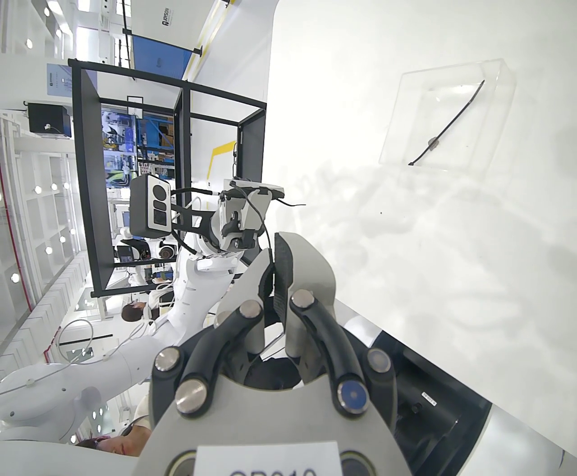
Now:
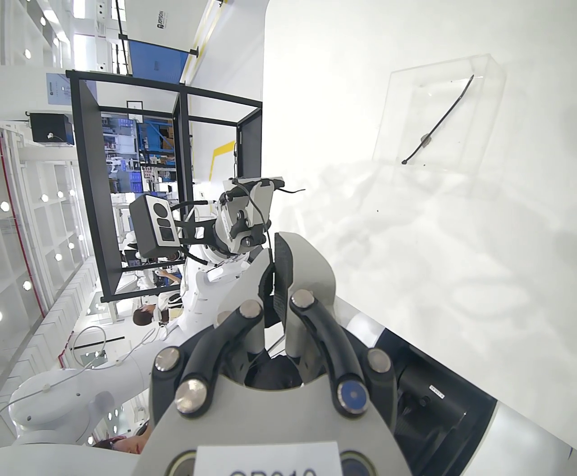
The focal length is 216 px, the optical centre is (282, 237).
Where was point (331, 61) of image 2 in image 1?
[339, 62]
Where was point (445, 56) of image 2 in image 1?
[456, 61]
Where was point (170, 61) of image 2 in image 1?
[173, 59]
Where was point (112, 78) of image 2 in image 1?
[114, 70]
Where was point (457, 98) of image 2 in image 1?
[466, 102]
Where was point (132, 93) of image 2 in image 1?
[133, 88]
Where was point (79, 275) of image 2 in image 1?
[69, 270]
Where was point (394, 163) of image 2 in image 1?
[400, 165]
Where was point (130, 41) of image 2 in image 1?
[133, 36]
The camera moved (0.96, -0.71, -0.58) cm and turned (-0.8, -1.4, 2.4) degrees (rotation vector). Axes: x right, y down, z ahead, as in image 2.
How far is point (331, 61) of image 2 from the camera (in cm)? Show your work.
Match in image 1: (339, 62)
Lens distortion: too large to triangulate
Depth ≈ 33.5 cm
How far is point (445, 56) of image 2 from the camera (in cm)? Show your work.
Match in image 1: (456, 61)
Lens distortion: too large to triangulate
Depth ≈ 19.9 cm
